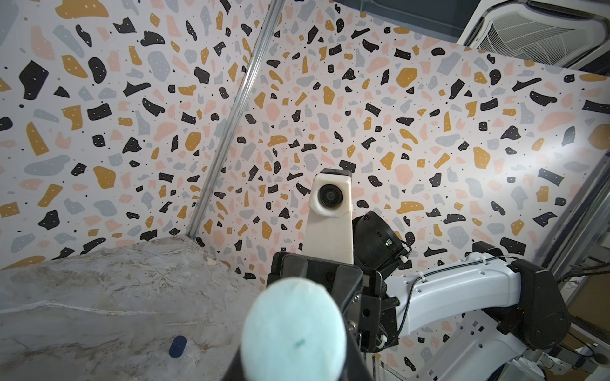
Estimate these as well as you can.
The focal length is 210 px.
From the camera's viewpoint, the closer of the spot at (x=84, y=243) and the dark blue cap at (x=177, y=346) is the dark blue cap at (x=177, y=346).
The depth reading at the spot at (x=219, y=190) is 835 mm.
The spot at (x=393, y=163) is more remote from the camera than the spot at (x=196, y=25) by 128 mm.
